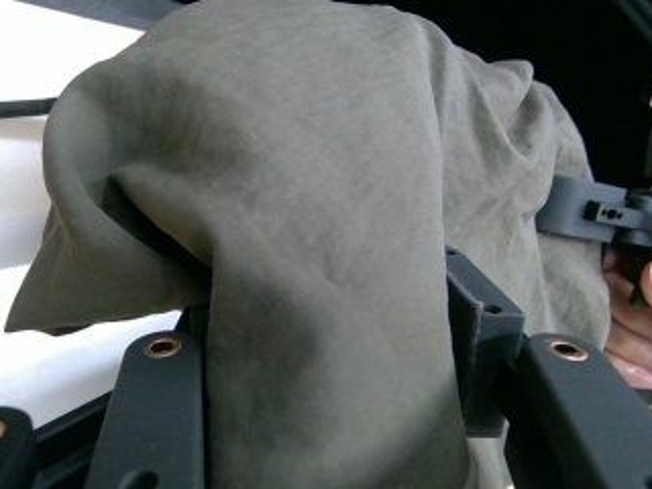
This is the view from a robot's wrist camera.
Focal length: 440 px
Point (221, 35) and the cloth at (324, 233) sit about 0.045 m from each other.
Point (70, 245) and point (375, 74) sit about 0.067 m from each other.
Point (155, 225) and point (622, 265) sit about 0.233 m from each other.
Point (58, 133) and point (324, 90) sit about 0.049 m from each other.
For point (622, 265) versus point (58, 133), the deeper object is point (622, 265).
The distance from the camera to the cloth at (324, 233) is 0.072 m.
